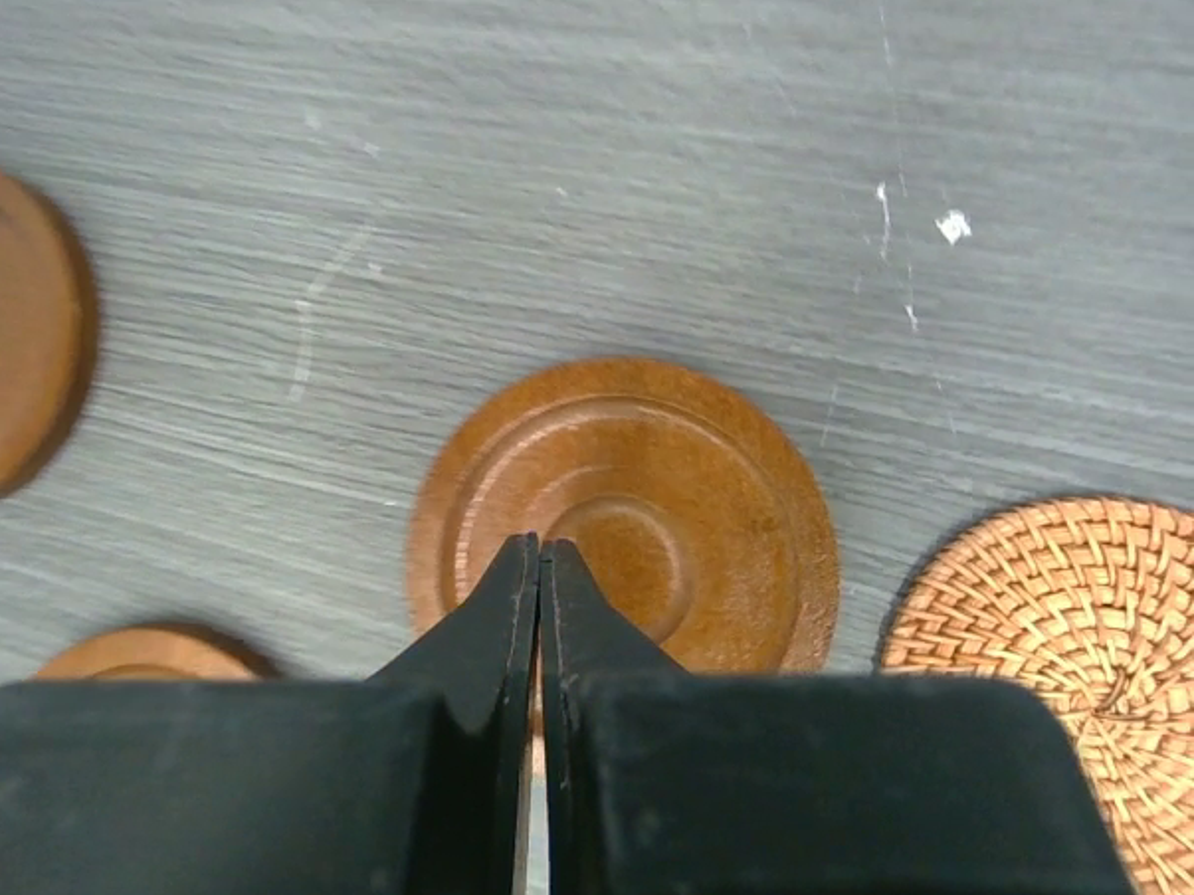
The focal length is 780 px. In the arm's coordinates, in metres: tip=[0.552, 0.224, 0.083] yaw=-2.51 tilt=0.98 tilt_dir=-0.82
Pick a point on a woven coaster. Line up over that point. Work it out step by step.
Woven coaster: at (1064, 596)
Going straight down, the gripper lands at: (581, 546)
Error right in the image: about 0.115 m
Error up in the image: about -0.012 m
Image right, in the arm's axes = (cos(yaw), sin(yaw)) = (cos(-2.51), sin(-2.51)) = (-0.807, -0.590)
Image up, in the arm's axes = (-sin(yaw), cos(yaw)) = (0.590, -0.807)
Move = error right * image right + error up * image up = 0.115 * (-0.807, -0.590) + (-0.012) * (0.590, -0.807) = (-0.100, -0.058) m
Goal = tip + move = (0.552, 0.224) + (-0.100, -0.058) = (0.452, 0.166) m
Length of the move = sqrt((-0.100)^2 + (-0.058)^2) = 0.116 m
Lined up to begin with (within 0.02 m)? 0.116 >= 0.02, so no
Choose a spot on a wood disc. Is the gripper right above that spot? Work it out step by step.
Wood disc: at (690, 503)
Going straight down, the gripper lands at: (581, 546)
Error right in the image: about 0.029 m
Error up in the image: about 0.011 m
Image right, in the arm's axes = (cos(yaw), sin(yaw)) = (cos(-2.51), sin(-2.51)) = (-0.807, -0.590)
Image up, in the arm's axes = (-sin(yaw), cos(yaw)) = (0.590, -0.807)
Move = error right * image right + error up * image up = 0.029 * (-0.807, -0.590) + 0.011 * (0.590, -0.807) = (-0.017, -0.026) m
Goal = tip + move = (0.552, 0.224) + (-0.017, -0.026) = (0.535, 0.198) m
Length of the move = sqrt((-0.017)^2 + (-0.026)^2) = 0.031 m
Lined up (within 0.02 m)? 0.031 >= 0.02, so no
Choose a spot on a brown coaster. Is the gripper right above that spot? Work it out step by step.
Brown coaster: at (8, 282)
Going straight down, the gripper lands at: (581, 546)
Error right in the image: about -0.173 m
Error up in the image: about 0.081 m
Image right, in the arm's axes = (cos(yaw), sin(yaw)) = (cos(-2.51), sin(-2.51)) = (-0.807, -0.590)
Image up, in the arm's axes = (-sin(yaw), cos(yaw)) = (0.590, -0.807)
Move = error right * image right + error up * image up = -0.173 * (-0.807, -0.590) + 0.081 * (0.590, -0.807) = (0.187, 0.037) m
Goal = tip + move = (0.552, 0.224) + (0.187, 0.037) = (0.739, 0.261) m
Length of the move = sqrt(0.187^2 + 0.037^2) = 0.191 m
Lined up (within 0.02 m)? 0.191 >= 0.02, so no
